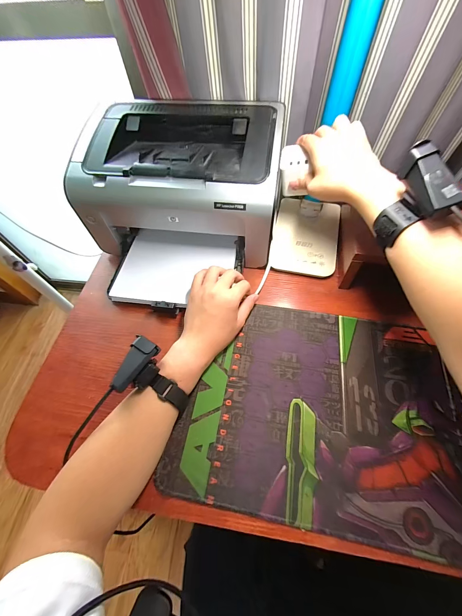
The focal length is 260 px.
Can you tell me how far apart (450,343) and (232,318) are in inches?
10.09

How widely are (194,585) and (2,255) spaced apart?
2.888 ft

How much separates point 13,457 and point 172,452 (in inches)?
8.81

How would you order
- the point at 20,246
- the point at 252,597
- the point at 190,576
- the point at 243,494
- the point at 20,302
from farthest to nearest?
the point at 20,302 → the point at 20,246 → the point at 190,576 → the point at 252,597 → the point at 243,494

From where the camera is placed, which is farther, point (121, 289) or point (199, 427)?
point (121, 289)

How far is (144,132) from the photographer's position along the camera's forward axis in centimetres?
45.4

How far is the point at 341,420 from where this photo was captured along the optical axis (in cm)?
36.5

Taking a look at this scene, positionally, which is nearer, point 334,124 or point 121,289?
point 334,124

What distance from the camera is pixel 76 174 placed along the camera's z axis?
0.409 m

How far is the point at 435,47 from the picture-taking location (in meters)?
0.359

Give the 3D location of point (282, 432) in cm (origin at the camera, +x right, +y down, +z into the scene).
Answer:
(7.3, 17.5, 35.9)

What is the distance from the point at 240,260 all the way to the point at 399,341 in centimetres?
30.8

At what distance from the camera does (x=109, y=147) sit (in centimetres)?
43.1

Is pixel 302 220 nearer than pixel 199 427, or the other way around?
pixel 199 427

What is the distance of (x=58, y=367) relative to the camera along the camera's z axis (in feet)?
1.333

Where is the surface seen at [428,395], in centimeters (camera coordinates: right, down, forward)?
(29.1, 13.0, 37.7)

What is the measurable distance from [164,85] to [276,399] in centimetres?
56.8

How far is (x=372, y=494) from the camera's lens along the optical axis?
319mm

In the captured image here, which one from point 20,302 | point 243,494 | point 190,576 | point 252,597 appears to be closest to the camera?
point 243,494

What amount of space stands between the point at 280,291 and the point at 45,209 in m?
1.317

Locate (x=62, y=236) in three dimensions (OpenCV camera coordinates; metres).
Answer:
(-0.886, -0.379, 1.349)

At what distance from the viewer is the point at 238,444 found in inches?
13.93

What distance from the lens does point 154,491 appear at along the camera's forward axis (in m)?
0.332
